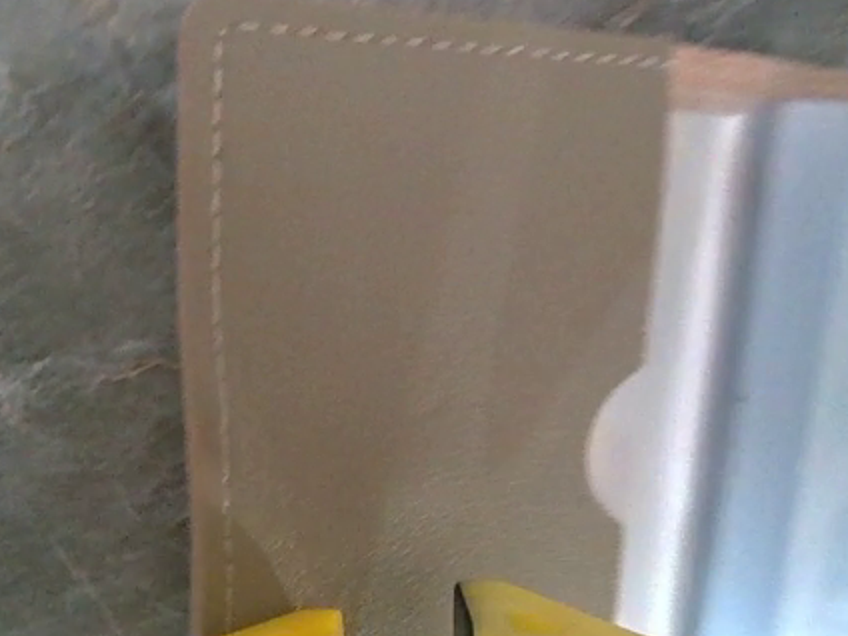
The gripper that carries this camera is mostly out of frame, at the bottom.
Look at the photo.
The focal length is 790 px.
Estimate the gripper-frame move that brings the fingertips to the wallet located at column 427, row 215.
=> right by 0.3 cm, then up by 4.3 cm, then forward by 2.3 cm
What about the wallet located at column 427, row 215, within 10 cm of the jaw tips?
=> yes
